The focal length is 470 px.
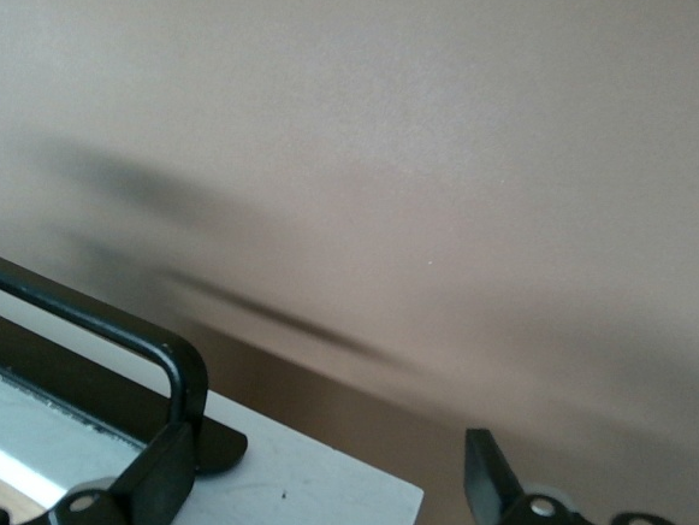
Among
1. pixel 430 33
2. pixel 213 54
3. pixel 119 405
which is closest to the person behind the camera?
pixel 119 405

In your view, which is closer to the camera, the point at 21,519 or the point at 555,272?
the point at 555,272

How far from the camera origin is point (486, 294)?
0.874 feet

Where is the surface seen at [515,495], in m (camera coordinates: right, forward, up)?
(0.040, 0.111, -0.057)

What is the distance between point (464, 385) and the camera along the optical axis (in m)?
0.28

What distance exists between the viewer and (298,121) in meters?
0.30

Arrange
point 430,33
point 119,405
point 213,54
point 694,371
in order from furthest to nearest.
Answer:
point 213,54
point 430,33
point 694,371
point 119,405

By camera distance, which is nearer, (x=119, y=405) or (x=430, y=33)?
(x=119, y=405)

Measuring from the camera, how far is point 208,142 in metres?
0.32

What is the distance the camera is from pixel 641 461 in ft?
0.80

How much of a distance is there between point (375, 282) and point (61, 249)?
265 millimetres

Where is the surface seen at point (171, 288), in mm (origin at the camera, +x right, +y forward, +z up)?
(-130, 344, -19)

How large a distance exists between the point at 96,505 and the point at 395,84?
0.812 ft

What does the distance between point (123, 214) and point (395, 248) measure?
21.2cm

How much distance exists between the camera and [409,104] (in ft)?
0.90

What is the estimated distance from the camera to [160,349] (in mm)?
148

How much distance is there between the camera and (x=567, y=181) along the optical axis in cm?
24.7

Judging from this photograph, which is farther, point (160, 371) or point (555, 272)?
point (555, 272)

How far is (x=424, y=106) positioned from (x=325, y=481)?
0.20 meters

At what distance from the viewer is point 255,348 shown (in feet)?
1.06

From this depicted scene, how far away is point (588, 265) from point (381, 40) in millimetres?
175

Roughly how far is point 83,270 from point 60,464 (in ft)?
0.81

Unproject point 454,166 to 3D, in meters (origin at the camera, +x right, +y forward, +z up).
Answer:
(0.060, 0.267, 0.055)
